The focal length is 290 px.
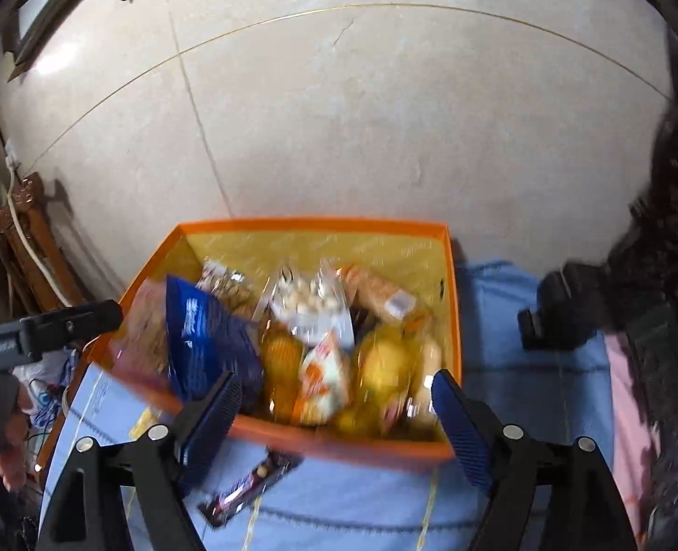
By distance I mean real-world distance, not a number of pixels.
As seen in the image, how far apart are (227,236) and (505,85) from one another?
34.7 centimetres

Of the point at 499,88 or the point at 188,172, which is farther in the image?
the point at 188,172

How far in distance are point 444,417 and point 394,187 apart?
241 mm

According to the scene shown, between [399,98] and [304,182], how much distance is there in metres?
0.136

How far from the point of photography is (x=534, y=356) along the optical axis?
0.269m

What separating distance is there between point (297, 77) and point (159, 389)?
0.295 meters

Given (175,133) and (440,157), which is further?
(175,133)

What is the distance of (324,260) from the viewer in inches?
13.30

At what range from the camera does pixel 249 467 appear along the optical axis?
225mm

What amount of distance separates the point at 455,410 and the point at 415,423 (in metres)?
0.119

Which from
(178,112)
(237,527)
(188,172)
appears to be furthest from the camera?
(188,172)

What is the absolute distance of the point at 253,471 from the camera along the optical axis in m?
0.208

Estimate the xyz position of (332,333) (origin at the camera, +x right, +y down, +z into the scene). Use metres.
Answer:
(-0.005, 0.042, 0.206)

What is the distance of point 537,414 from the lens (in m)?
0.221

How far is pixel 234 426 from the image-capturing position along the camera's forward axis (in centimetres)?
15.5

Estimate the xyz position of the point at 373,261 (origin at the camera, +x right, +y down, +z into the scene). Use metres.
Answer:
(0.039, -0.015, 0.325)

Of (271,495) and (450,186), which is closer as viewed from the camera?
(271,495)

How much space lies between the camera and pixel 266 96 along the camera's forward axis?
235 millimetres

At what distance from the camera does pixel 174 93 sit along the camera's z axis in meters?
0.235

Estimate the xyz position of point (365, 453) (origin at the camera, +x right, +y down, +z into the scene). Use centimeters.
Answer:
(1.6, 10.8, 15.0)

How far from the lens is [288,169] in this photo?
293 millimetres

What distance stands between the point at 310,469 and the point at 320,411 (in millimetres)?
109

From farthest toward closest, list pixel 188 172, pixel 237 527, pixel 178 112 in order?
pixel 188 172 > pixel 178 112 > pixel 237 527
